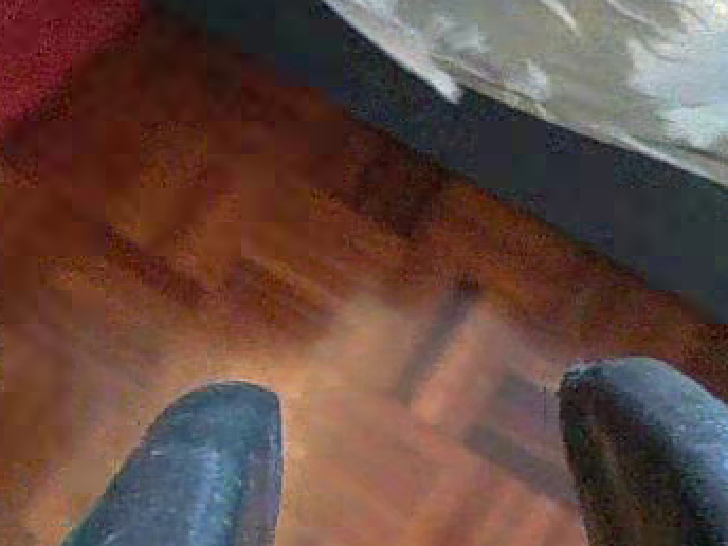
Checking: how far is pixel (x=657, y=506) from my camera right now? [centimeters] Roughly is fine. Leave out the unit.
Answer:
7
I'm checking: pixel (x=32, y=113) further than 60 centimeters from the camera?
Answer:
yes
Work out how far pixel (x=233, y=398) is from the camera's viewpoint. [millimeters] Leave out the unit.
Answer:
86
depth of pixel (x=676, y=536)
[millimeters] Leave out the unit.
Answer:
67
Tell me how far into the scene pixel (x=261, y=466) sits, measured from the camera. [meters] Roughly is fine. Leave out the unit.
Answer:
0.08
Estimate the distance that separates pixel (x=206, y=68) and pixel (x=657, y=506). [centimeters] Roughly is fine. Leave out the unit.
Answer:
77
